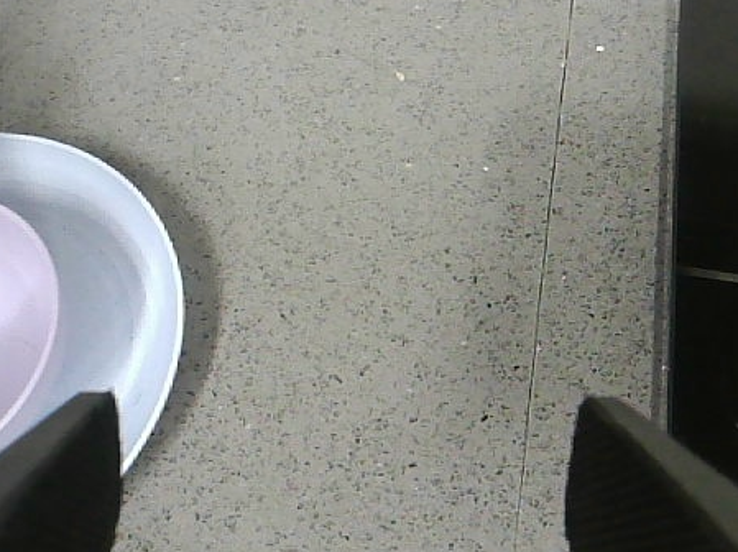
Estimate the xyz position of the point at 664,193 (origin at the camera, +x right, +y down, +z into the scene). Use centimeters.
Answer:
(15.2, -4.3, 42.3)

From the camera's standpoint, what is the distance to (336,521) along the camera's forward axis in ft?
1.17

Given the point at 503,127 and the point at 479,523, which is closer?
the point at 479,523

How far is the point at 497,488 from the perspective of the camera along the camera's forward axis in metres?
0.36

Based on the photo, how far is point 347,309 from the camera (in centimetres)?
40.0

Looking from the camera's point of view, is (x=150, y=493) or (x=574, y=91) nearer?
(x=150, y=493)

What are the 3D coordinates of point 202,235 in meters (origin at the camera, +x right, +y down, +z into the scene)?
(-0.086, -0.021, 0.420)

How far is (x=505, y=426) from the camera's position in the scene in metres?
0.37

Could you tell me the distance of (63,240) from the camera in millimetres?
411

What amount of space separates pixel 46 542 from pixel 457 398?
0.30 meters

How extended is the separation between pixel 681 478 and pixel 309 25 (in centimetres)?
43.2

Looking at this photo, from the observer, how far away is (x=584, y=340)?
38.9 centimetres

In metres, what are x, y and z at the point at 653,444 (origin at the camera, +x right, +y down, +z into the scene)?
(0.035, 0.021, 0.102)

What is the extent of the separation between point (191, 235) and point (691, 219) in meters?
0.25

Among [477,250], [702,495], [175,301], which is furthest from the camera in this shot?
[477,250]

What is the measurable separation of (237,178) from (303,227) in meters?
0.05

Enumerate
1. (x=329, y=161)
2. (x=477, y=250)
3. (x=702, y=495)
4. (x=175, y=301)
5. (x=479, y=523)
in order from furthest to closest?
(x=329, y=161)
(x=477, y=250)
(x=175, y=301)
(x=479, y=523)
(x=702, y=495)

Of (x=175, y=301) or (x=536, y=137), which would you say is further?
(x=536, y=137)

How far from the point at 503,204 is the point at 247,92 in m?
0.16

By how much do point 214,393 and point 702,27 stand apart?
13.37 inches

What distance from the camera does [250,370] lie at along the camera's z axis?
38.7 centimetres

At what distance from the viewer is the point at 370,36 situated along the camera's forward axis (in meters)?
0.48

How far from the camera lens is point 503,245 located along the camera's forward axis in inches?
16.23
